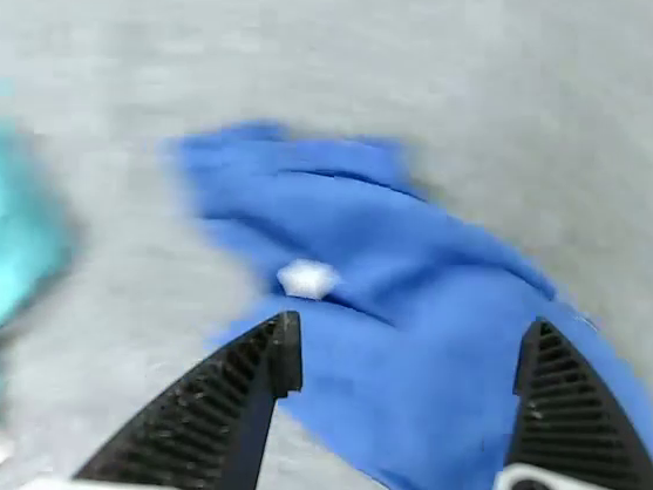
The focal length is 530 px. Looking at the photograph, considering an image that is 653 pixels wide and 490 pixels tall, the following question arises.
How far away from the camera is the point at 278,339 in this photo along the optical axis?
121 mm

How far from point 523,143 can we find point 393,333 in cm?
12.9

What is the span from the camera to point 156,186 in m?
0.302

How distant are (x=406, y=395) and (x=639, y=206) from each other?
16.7 centimetres

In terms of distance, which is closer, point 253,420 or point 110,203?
point 253,420

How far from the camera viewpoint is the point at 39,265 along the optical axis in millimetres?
274

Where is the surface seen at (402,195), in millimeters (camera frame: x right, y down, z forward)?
(42, -27, 291)

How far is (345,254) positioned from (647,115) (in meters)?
0.186

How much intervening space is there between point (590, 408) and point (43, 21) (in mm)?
332

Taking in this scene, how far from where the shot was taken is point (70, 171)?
301mm

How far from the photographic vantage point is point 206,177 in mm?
299

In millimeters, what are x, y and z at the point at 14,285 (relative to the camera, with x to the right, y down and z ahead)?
(-159, 21, 270)

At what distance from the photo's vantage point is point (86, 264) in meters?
0.300

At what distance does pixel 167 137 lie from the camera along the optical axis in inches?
11.88

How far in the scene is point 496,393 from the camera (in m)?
0.290

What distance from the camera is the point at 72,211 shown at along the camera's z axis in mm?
300

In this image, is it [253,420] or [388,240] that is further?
[388,240]

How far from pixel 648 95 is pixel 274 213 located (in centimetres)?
21.9

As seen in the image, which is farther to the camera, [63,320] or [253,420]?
[63,320]

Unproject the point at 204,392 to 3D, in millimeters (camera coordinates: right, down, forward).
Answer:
(-23, 27, 99)

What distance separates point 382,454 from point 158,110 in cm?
22.8
